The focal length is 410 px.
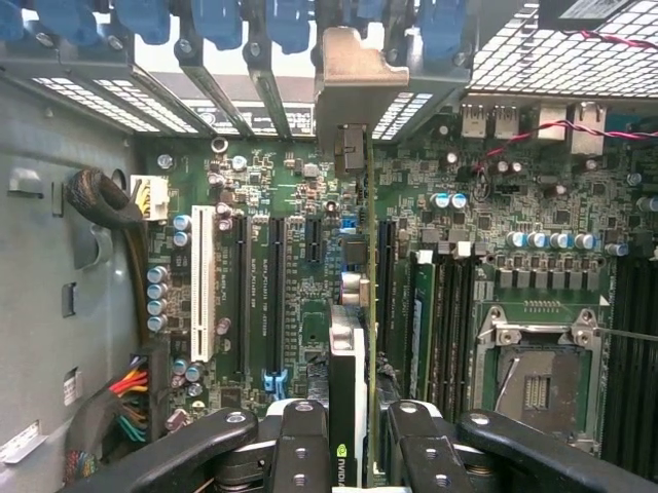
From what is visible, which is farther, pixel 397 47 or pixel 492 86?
pixel 492 86

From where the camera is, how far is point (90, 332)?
0.19 m

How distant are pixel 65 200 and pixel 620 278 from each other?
11.58 inches

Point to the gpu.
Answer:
(348, 359)

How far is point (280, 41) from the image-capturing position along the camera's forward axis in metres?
0.11

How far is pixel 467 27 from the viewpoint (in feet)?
0.39

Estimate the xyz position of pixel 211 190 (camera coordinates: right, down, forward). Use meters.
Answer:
(-0.066, -0.034, 0.229)

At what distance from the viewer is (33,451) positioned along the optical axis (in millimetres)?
152

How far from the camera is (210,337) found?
226 mm

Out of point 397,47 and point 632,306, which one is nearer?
point 397,47

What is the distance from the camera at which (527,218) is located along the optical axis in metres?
0.23

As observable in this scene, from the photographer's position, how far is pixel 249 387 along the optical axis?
0.24 m

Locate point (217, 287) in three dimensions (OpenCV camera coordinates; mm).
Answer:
(-63, 21, 232)

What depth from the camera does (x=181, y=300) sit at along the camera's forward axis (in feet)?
0.76

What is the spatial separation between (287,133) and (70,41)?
0.11 meters

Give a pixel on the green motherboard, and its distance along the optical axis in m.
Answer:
[257,175], 0.228 m

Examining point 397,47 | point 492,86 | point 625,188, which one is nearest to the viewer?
point 397,47

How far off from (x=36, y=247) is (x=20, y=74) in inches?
2.41

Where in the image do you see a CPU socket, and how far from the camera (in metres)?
(535, 374), 0.240 metres

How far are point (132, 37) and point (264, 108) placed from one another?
2.31 inches
